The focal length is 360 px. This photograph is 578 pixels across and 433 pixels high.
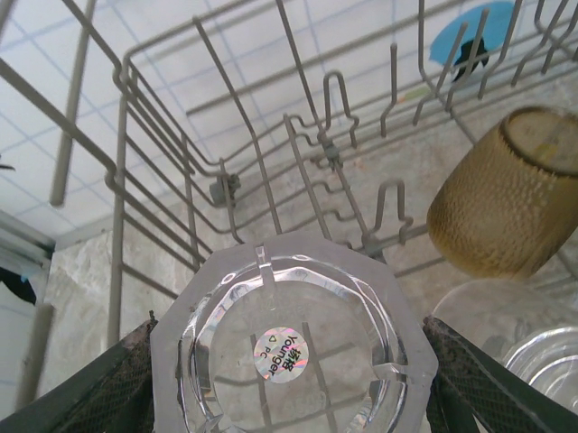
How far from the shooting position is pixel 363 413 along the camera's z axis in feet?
0.271

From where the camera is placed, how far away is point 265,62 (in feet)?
1.099

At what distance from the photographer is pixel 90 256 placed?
40.0cm

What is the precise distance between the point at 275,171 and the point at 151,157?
0.466 ft

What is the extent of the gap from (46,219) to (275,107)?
31.7 cm

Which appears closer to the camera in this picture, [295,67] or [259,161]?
[295,67]

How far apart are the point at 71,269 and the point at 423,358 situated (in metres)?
0.423

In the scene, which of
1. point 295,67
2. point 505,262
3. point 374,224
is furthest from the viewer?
point 295,67

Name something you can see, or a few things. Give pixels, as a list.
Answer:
- clear cup (289, 356)
- clear faceted plastic tumbler (293, 316)

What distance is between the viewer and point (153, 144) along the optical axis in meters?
0.382

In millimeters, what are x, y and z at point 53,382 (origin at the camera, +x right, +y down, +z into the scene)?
(-221, 154, 329)

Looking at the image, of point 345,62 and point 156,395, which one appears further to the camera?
point 345,62

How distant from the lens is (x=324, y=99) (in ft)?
1.221

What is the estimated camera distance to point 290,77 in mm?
351

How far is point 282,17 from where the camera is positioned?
30.3 cm

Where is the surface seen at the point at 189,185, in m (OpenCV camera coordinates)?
(-0.113, -0.038, 0.404)

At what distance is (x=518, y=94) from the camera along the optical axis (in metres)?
0.337

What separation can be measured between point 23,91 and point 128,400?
32.7 cm
